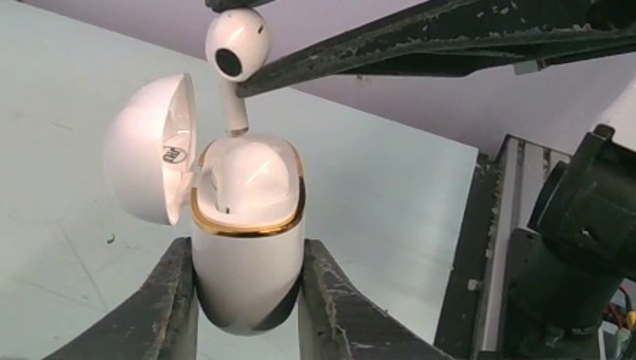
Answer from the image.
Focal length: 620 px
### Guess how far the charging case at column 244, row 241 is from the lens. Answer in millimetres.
110

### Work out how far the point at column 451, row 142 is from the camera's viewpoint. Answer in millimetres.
728

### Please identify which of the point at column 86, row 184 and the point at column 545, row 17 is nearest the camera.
point at column 545, row 17

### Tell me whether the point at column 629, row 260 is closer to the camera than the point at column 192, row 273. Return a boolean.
False

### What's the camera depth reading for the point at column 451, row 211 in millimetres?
605

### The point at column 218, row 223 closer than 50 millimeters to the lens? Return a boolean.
False

